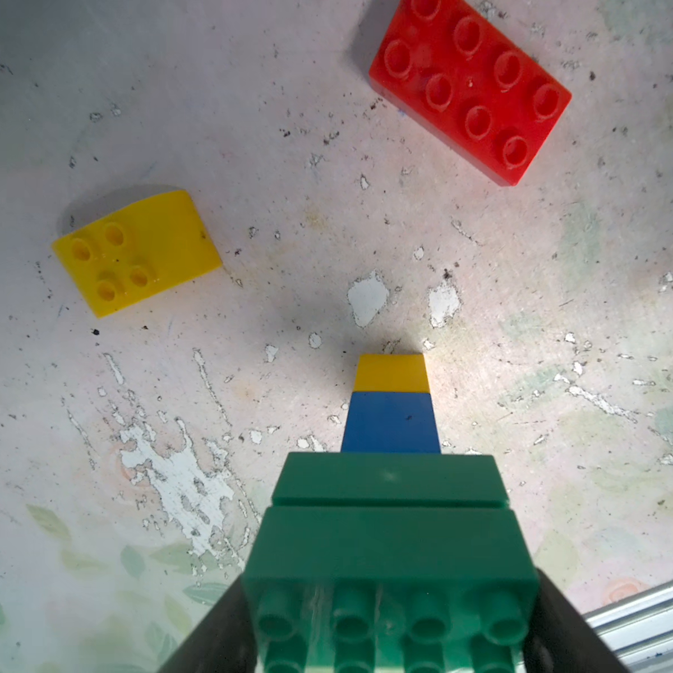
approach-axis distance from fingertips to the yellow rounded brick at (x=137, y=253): 9.0 centimeters.
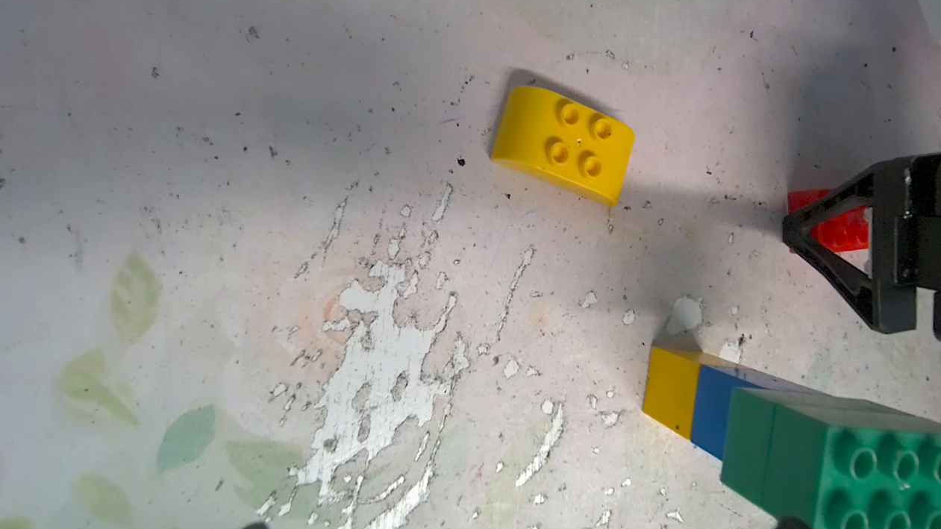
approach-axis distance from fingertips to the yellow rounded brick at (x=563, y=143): 14.3 centimeters.
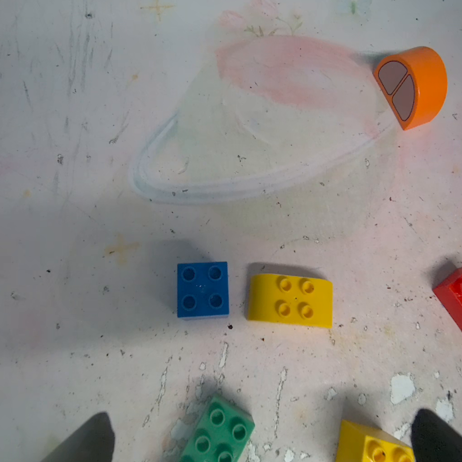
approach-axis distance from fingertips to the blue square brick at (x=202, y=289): 9.4 centimeters.
